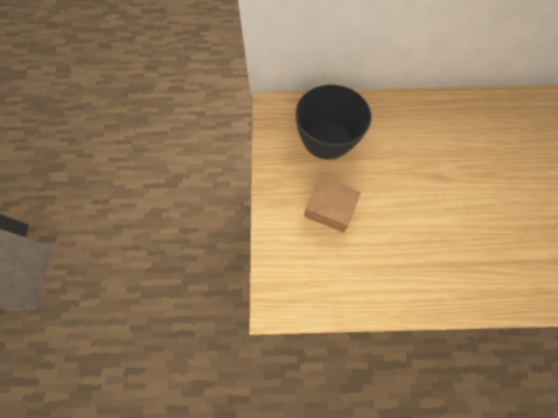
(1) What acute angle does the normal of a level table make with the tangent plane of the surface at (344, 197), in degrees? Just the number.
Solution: 90
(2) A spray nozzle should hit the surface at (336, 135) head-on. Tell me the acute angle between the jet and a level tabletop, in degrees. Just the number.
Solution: 90
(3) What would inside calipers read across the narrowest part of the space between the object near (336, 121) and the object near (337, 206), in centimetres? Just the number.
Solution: 8
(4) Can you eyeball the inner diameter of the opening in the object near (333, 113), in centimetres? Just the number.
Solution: 23
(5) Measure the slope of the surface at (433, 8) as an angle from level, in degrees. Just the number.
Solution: 90
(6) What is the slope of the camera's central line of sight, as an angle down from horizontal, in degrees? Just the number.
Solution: 69
